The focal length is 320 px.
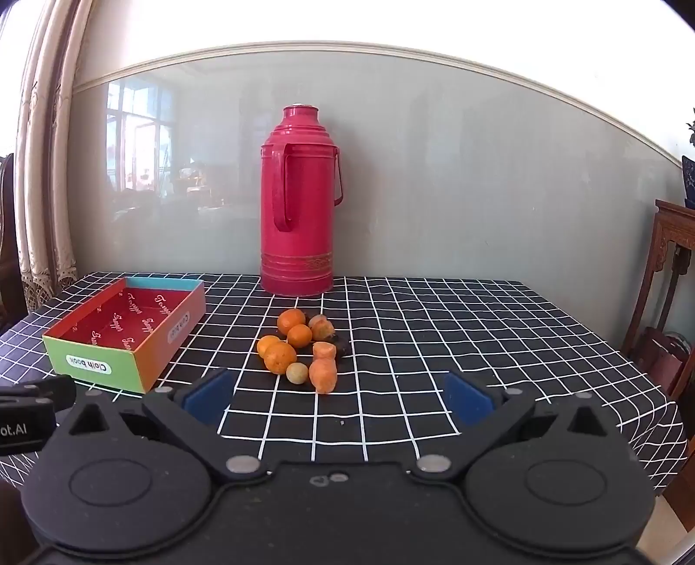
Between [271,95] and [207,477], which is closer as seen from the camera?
[207,477]

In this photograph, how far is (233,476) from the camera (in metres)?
0.051

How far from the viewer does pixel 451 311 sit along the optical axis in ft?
1.807

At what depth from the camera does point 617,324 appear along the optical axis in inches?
32.32

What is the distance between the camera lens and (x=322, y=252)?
0.587 m

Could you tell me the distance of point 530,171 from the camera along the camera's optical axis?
65.6cm

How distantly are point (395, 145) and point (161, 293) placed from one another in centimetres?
54.8

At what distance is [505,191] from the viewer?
2.207 ft

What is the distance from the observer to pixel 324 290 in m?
0.614

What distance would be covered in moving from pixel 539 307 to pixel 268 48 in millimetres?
803

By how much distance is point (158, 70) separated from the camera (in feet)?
1.771

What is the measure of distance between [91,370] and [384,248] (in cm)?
60.4

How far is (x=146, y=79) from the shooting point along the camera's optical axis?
0.544m

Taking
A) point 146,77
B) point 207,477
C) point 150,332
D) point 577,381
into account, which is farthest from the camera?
point 146,77

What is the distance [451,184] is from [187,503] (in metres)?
0.740

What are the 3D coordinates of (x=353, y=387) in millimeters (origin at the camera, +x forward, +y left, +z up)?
(345, -15, -101)

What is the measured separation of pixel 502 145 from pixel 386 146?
0.936ft

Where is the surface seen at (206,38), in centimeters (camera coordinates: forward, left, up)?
(52.5, 30.7, 59.3)

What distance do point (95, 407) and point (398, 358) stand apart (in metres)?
0.374

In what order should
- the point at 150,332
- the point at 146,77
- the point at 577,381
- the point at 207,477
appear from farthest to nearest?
the point at 146,77 > the point at 150,332 > the point at 577,381 > the point at 207,477

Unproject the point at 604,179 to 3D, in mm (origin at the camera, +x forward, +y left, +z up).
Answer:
(658, -774, 336)

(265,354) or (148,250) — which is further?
(148,250)

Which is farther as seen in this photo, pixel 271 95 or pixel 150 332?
pixel 271 95
